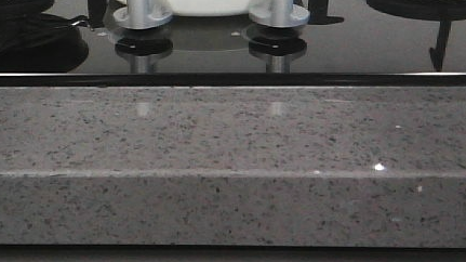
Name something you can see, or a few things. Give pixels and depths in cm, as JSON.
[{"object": "black glass cooktop", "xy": [180, 13], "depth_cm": 39.7}]
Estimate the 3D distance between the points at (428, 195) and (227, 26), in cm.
20.5
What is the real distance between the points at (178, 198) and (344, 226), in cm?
7.6
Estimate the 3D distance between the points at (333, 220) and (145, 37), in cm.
18.1
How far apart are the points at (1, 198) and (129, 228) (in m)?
0.059
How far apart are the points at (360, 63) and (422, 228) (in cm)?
63.6
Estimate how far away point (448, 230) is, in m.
0.241
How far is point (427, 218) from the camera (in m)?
0.239
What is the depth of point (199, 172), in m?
0.234
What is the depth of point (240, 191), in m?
0.235
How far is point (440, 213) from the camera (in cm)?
23.8
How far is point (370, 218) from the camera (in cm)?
24.0
